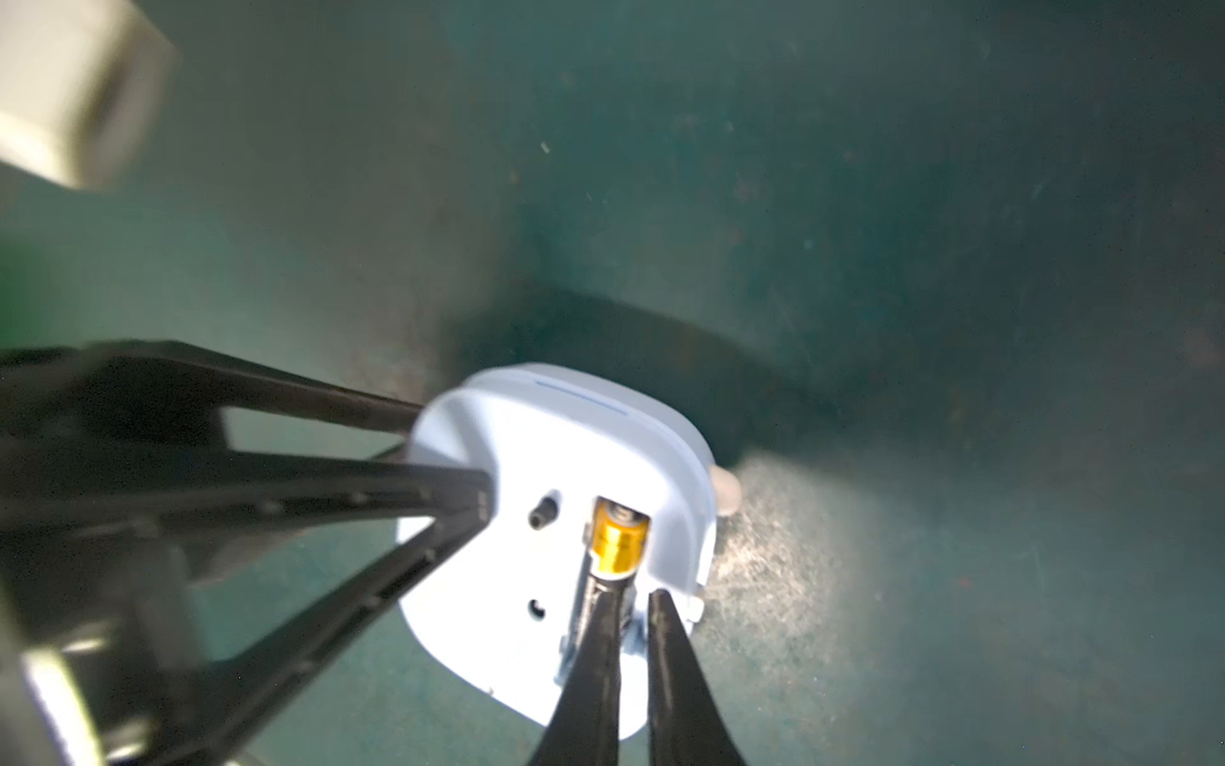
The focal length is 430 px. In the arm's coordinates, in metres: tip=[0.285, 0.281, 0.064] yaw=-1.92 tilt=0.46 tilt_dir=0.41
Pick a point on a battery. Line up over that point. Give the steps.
Battery: at (619, 525)
Where the gripper would land: (636, 594)
Offset right in the picture ≈ -0.005 m
Offset up in the picture ≈ 0.016 m
Picture right, in the arm's axes = (cos(yaw), sin(yaw)) = (cos(-1.92), sin(-1.92)) = (-0.342, -0.940)
Picture up, in the arm's axes = (-sin(yaw), cos(yaw)) = (0.940, -0.342)
Move = offset right · picture right + offset up · picture up = -0.005 · (-0.342, -0.940) + 0.016 · (0.940, -0.342) = (0.017, -0.001) m
Goal = tip + move = (0.285, 0.281) + (0.017, -0.001) = (0.302, 0.280) m
Distance to move = √(0.017² + (-0.001)²) = 0.017 m
Lined up before the move (within 0.02 m)? 0.017 < 0.02, so yes
